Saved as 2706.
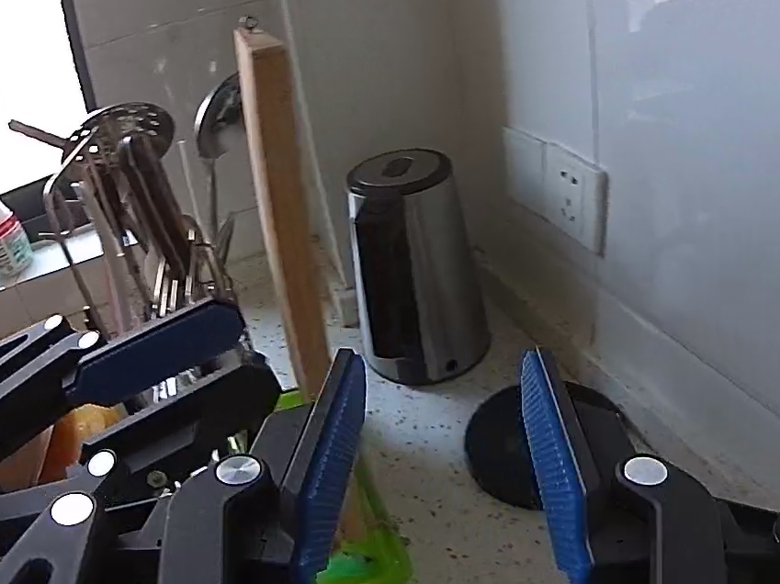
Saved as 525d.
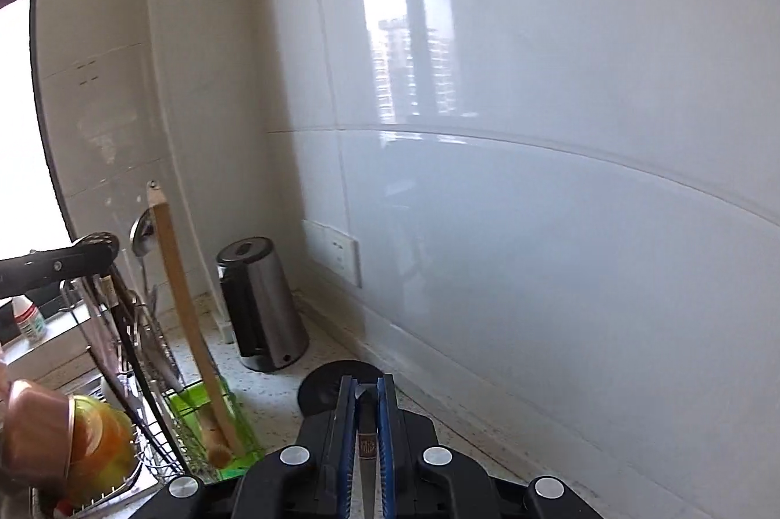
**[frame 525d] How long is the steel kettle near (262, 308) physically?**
Looks like 26.8 centimetres.

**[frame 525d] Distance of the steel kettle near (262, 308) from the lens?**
63.7 centimetres.

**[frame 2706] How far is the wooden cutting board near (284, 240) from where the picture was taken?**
Roughly 25.8 centimetres from the viewpoint.

